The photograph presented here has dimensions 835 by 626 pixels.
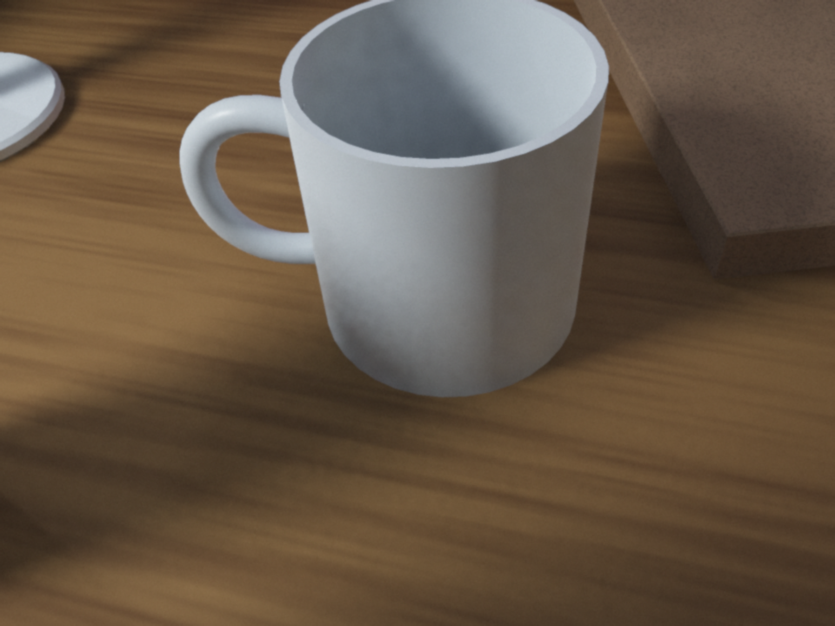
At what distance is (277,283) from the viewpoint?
10.74 inches

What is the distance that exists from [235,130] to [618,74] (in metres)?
0.186

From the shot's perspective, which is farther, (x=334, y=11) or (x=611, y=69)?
(x=334, y=11)

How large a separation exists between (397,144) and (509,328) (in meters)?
0.080

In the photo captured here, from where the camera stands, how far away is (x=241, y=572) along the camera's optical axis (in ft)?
0.669

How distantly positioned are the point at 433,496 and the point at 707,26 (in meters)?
0.234

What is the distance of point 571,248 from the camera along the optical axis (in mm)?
215

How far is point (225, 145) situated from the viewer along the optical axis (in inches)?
12.89

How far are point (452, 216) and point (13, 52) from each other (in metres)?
0.306

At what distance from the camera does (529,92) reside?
0.239 meters

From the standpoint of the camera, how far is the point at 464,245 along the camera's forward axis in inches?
7.54

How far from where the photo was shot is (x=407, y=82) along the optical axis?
0.246 m

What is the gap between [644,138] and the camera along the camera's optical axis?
31.2 cm

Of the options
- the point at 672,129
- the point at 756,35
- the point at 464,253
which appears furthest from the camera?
the point at 756,35

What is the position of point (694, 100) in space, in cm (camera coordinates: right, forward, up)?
(10.3, 29.6, 7.9)

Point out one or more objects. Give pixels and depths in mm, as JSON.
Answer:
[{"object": "mug", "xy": [421, 230], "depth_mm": 189}]

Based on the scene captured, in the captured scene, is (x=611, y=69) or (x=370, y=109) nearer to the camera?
(x=370, y=109)

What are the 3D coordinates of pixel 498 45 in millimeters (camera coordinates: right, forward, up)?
(24, 234, 78)
